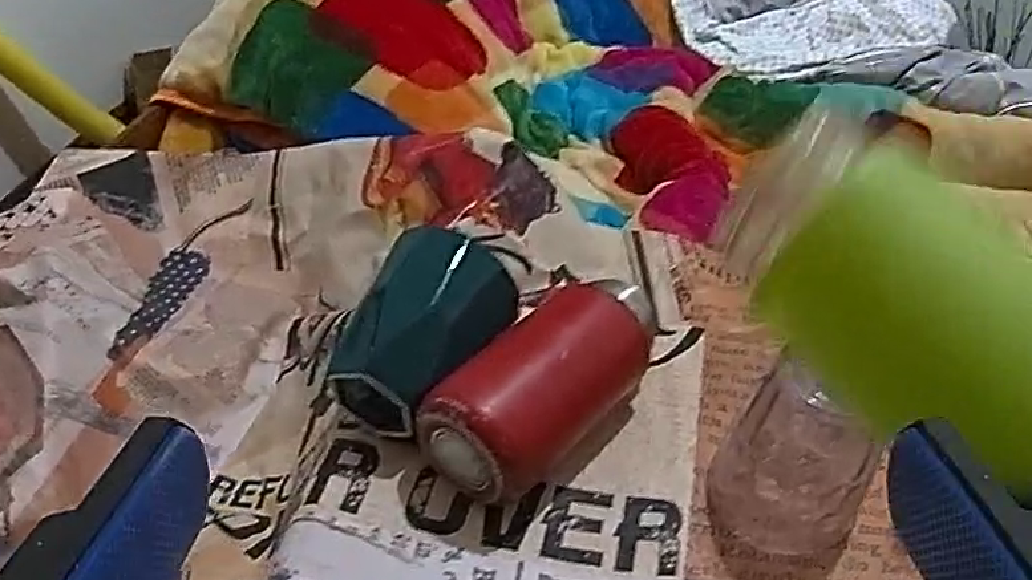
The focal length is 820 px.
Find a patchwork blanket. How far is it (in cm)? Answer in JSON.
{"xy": [494, 44], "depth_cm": 86.6}
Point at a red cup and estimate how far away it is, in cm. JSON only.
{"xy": [534, 389], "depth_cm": 34.0}
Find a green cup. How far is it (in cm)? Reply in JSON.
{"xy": [970, 336], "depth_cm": 16.1}
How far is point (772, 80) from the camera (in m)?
0.960
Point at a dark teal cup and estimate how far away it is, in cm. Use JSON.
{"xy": [415, 336], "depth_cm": 35.5}
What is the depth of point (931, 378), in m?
0.165
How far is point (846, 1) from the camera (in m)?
1.090
